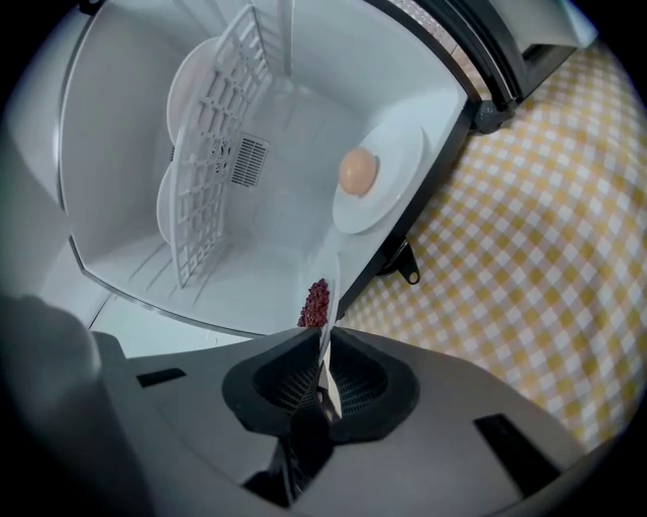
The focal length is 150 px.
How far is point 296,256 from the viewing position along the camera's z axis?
35.2 cm

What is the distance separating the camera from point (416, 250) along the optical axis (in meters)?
0.170

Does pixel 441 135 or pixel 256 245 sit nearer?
pixel 441 135

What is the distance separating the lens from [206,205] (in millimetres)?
206

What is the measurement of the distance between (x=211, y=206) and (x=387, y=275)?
1.021ft

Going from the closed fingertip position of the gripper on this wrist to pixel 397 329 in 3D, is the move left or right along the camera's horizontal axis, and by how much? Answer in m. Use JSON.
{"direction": "right", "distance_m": 0.095}

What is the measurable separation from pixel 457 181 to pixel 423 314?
15.3 cm

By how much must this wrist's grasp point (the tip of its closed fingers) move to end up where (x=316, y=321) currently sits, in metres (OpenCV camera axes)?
(0.000, 0.003, 0.016)

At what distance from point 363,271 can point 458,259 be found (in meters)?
0.103

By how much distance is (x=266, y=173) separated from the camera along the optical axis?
10.33 inches

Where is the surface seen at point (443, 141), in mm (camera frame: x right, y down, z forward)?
(111, -107, 102)

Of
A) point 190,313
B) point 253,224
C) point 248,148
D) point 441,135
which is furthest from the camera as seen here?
point 253,224

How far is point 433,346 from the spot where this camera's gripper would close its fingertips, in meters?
0.121

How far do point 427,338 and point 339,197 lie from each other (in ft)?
0.735

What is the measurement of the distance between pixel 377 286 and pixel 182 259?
0.979 ft

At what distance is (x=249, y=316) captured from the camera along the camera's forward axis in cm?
20.9

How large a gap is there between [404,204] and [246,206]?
0.292 metres

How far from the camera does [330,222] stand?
0.931 ft

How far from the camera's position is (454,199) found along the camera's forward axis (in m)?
0.132

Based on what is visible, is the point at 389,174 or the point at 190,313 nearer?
the point at 389,174

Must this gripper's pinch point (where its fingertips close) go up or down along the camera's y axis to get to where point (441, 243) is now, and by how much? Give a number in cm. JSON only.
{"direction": "up", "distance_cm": 6.6}

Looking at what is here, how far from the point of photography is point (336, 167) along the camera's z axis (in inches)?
10.67

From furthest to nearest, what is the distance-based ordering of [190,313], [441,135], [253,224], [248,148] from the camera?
[253,224]
[248,148]
[190,313]
[441,135]

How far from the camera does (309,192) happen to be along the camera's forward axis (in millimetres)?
293

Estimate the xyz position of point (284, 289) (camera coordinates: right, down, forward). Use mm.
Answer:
(-77, 64, 281)

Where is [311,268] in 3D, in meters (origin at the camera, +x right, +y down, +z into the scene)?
(-0.026, 0.024, 0.292)

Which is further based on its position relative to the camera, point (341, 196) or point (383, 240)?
point (341, 196)
